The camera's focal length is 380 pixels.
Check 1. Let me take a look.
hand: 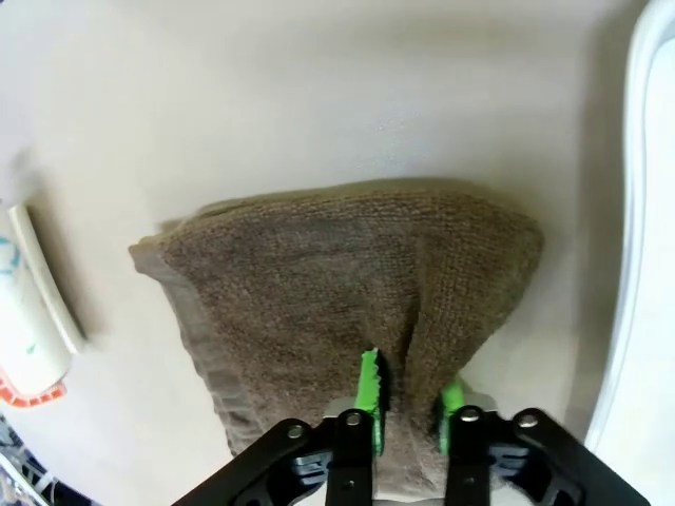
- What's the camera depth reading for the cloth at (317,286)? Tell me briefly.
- About 5.6 inches from the camera.
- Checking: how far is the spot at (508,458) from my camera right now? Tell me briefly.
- I'd estimate 3.4 inches.
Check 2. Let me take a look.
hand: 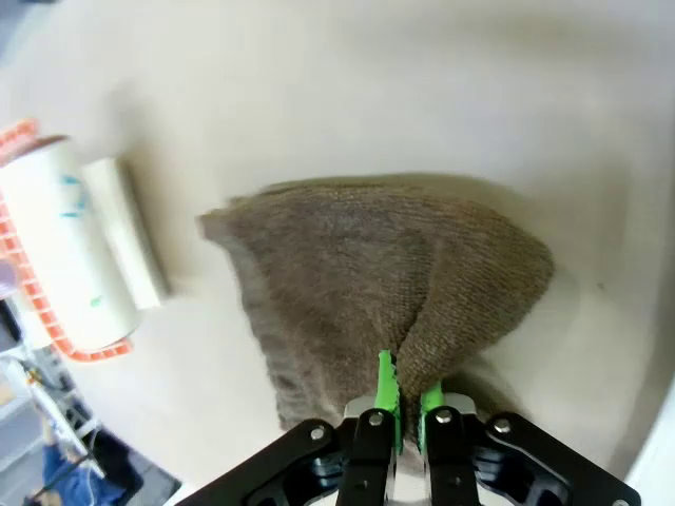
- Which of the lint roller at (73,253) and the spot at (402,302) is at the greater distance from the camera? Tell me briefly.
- The lint roller at (73,253) is farther.
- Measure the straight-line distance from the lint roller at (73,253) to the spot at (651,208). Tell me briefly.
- Just about 9.8 inches.
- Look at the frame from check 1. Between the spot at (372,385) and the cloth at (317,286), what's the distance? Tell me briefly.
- Around 1.7 inches.
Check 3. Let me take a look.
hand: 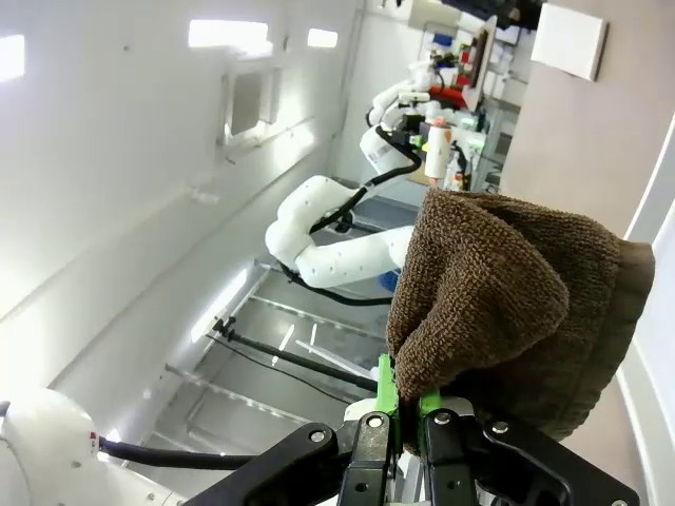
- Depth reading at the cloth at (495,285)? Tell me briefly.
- Approximately 3.7 inches.
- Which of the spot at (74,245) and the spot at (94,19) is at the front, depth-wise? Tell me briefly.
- It's the spot at (94,19).
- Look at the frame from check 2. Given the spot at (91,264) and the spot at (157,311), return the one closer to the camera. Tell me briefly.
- The closer one is the spot at (91,264).
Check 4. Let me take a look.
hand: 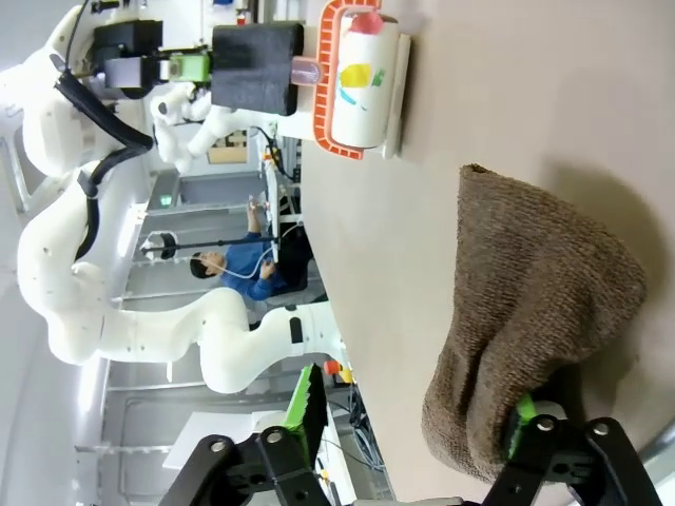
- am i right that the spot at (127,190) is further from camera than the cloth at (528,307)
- yes
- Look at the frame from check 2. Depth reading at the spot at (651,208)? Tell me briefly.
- About 3.9 inches from the camera.
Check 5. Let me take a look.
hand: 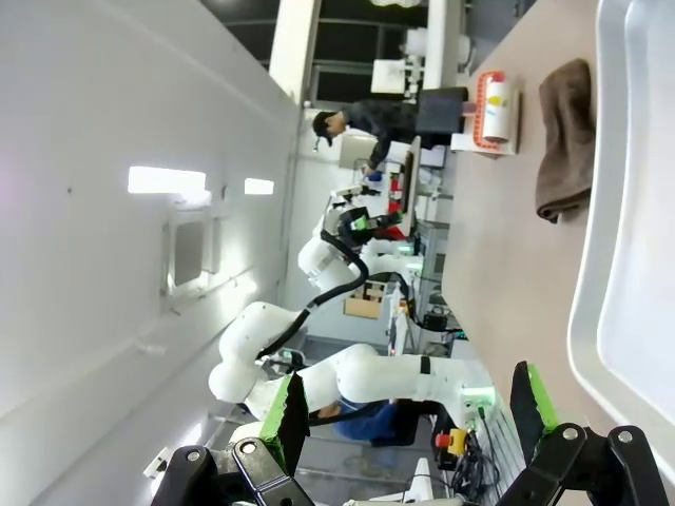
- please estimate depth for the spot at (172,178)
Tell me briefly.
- Somewhere near 104.7 inches.
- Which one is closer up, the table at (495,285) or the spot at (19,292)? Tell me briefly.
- The table at (495,285), it seems.
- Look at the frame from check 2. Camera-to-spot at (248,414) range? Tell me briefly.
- It's roughly 10.7 inches from the lens.
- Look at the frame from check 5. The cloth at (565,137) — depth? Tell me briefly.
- Roughly 13.5 inches from the viewpoint.
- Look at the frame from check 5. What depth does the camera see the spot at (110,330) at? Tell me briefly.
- Approximately 82.6 inches.
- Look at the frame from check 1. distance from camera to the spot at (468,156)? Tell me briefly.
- 4.6 inches.
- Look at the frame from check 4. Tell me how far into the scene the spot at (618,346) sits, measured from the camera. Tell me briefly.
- Close to 4.7 inches.
